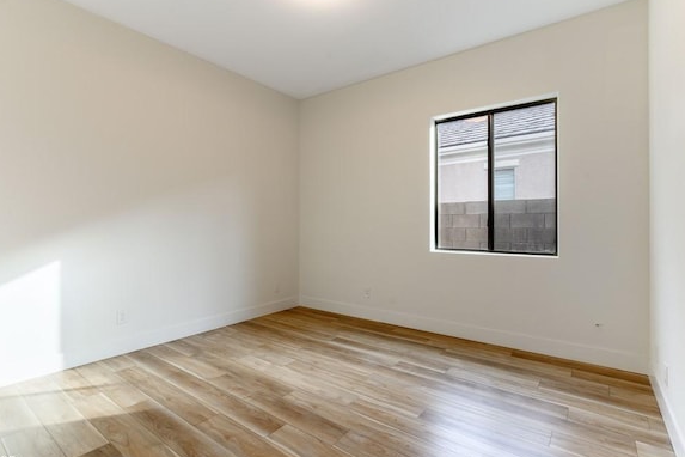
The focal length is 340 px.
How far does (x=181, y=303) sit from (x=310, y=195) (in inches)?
81.5

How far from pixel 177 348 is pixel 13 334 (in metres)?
1.14

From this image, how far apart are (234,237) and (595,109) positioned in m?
3.57

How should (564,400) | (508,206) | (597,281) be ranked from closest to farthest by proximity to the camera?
1. (564,400)
2. (597,281)
3. (508,206)

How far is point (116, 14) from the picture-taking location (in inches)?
105

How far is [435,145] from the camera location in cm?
363

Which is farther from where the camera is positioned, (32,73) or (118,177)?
(118,177)

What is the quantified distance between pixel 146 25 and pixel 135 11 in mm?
198

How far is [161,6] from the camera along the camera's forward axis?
101 inches

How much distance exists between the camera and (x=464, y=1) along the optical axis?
8.38 feet

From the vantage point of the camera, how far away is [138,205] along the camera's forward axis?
2.96 meters

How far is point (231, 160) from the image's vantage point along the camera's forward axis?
374 centimetres

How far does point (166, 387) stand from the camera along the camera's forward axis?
2.30 m

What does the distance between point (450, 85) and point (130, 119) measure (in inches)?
120

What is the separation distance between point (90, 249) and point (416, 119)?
3.30m

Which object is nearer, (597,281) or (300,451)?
(300,451)

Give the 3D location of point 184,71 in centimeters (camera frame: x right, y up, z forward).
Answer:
(-159, 158, 327)

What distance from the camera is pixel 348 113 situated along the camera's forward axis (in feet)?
13.6

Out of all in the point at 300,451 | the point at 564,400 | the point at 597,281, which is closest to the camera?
the point at 300,451

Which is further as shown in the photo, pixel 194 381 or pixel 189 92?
pixel 189 92

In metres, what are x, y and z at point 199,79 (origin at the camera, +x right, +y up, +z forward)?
(-1.49, 1.55, 3.40)

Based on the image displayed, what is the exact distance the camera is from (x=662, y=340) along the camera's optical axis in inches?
83.1

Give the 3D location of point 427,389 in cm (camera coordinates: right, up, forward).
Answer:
(57, -109, 232)
